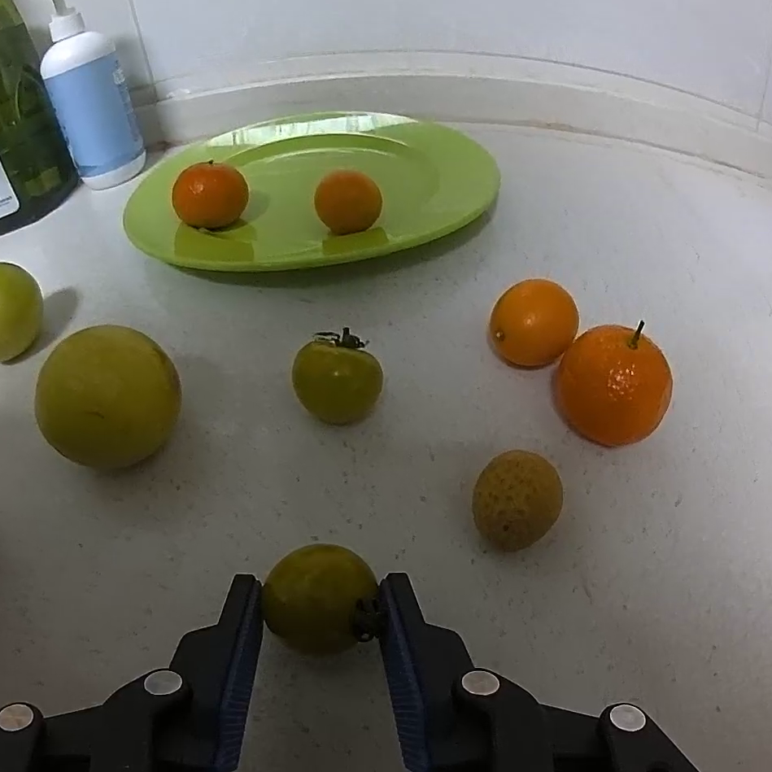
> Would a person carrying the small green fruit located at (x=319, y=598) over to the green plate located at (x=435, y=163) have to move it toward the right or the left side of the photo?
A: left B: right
B: right
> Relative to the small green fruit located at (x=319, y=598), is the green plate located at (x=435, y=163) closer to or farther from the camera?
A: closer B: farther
B: farther
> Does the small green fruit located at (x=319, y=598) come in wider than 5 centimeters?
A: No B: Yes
A: No
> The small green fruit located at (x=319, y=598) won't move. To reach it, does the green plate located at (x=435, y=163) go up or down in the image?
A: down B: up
A: down
